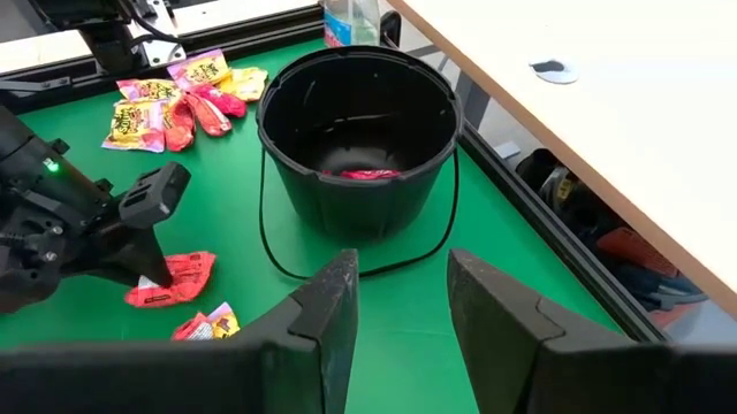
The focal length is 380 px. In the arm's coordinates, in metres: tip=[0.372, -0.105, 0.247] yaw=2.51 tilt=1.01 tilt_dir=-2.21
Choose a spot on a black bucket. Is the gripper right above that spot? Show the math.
Black bucket: pixel (358, 138)
Going straight down, the gripper lands at: (377, 411)
Gap right in the picture ≈ -0.020 m
Gap up in the picture ≈ 0.281 m
Picture right, in the arm's axes = (cos(yaw), sin(yaw)) = (cos(2.51), sin(2.51)) = (-0.807, 0.590)
Picture up, in the arm's axes = (-sin(yaw), cos(yaw)) = (-0.590, -0.807)
Move = gap right * picture right + gap up * picture up = -0.020 * (-0.807, 0.590) + 0.281 * (-0.590, -0.807) = (-0.150, -0.239) m
Target = tip + move = (0.372, -0.105) + (-0.150, -0.239) = (0.222, -0.344) m
Length of the move = sqrt((-0.150)^2 + (-0.239)^2) = 0.282 m
Lined up (within 0.02 m)? 0.282 >= 0.02, so no
